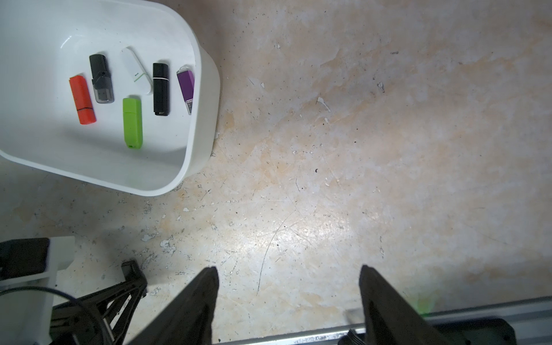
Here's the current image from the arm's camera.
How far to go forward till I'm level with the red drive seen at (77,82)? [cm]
20.0 centimetres
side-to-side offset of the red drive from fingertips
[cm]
25.8 centimetres left
